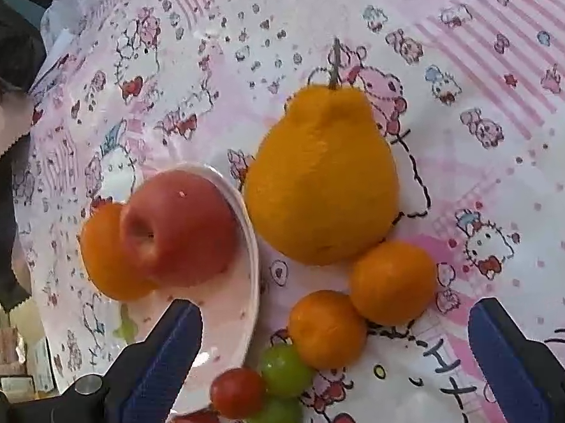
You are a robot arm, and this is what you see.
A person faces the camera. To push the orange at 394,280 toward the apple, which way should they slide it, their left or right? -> right
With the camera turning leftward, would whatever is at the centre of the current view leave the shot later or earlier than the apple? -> earlier
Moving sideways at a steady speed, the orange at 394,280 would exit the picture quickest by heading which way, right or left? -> right
